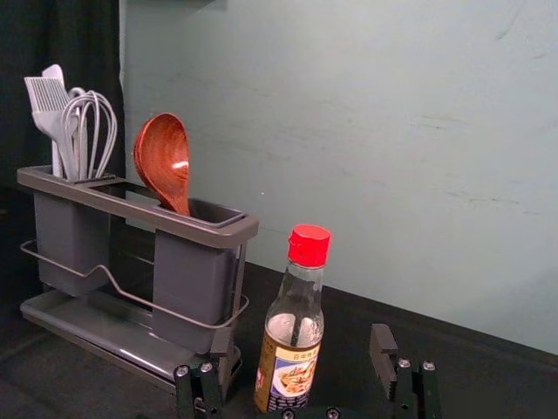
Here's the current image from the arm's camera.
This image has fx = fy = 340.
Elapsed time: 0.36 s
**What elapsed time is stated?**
0.36 s

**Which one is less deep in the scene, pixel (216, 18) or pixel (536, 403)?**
pixel (536, 403)

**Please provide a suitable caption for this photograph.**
A utensil holder and a red-capped bottle stand on a dark surface before a pale wall.

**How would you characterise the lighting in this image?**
Fairly dim, with dark shadowed areas

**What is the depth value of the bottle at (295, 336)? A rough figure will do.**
25 cm

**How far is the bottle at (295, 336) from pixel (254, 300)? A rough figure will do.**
24 cm

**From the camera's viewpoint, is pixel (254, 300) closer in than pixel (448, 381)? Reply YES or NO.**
NO

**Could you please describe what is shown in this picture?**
The picture shows a grey rack holding light grey utensils and reddish-brown wooden spoons, beside a labelled clear bottle with a red cap, with dark gripper fingers visible at the lower edge.

